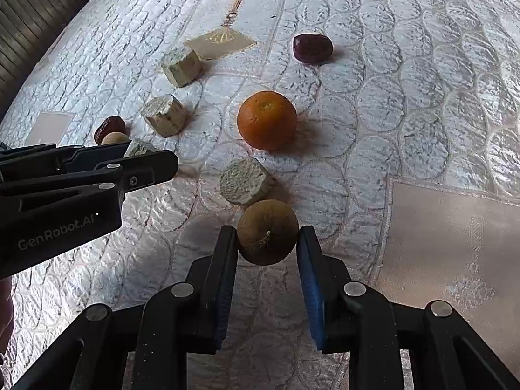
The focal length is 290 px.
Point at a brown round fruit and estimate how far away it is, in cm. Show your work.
Position in the image: (268, 232)
Opposite edges: (263, 200), (272, 264)
Apparent size = sqrt((272 - 263)^2 + (264 - 200)^2) = 65 px
True size: about 2.7 cm
Distance = focal length * true size / apparent size = 290 * 2.7 / 65 = 12.0 cm
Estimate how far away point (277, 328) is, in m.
0.123
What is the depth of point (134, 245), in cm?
16.7
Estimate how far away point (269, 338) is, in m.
0.122
